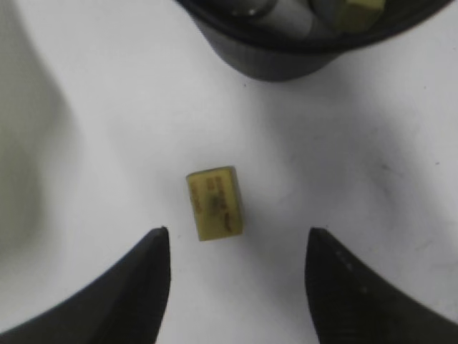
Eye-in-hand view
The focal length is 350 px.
the small yellowish eraser seen at 213,188 left/right from fingers: Left: 1.0 centimetres.
axial distance tip to the small yellowish eraser seen at 213,188: 5.0 centimetres.
